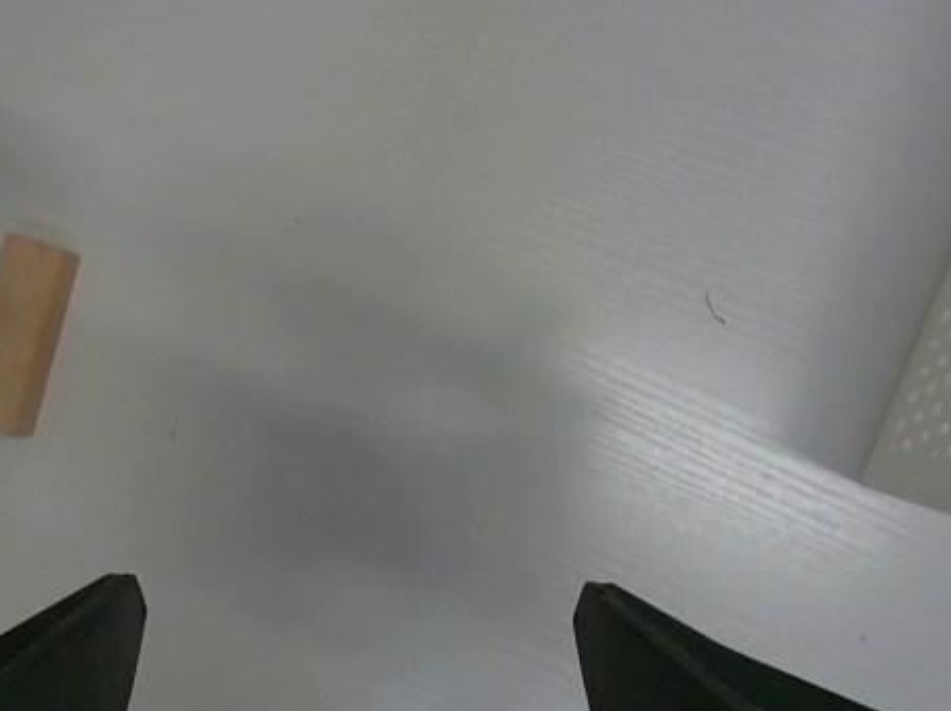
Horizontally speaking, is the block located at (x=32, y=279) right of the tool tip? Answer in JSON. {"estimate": false}
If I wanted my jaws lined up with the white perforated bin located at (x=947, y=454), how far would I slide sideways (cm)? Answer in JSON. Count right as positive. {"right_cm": 16.7}
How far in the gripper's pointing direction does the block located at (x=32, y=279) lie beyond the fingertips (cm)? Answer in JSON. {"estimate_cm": 18.2}
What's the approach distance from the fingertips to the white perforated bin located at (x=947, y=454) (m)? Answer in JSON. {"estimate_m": 0.073}
